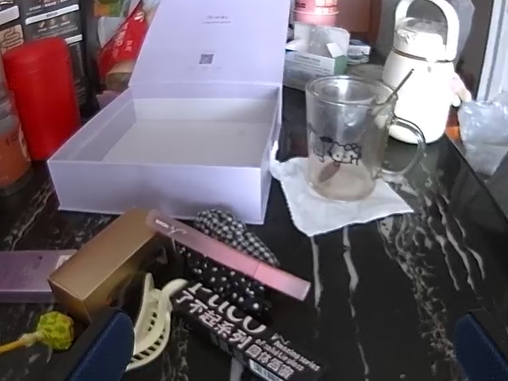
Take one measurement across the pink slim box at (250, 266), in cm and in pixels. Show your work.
Real size ≈ 13.2 cm
Edges: (147, 216), (307, 294)
Apparent size = √((307 − 147)² + (294 − 216)²) = 178 px
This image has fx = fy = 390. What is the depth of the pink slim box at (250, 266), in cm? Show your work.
Distance = focal length × real size / apparent size = 390 × 13.2 / 178 = 28.9 cm
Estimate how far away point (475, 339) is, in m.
0.091
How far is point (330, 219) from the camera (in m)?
0.364
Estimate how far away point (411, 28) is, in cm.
43.7
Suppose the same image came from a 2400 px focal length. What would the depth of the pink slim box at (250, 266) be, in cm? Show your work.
Distance = focal length × real size / apparent size = 2400 × 13.2 / 178 = 178.0 cm
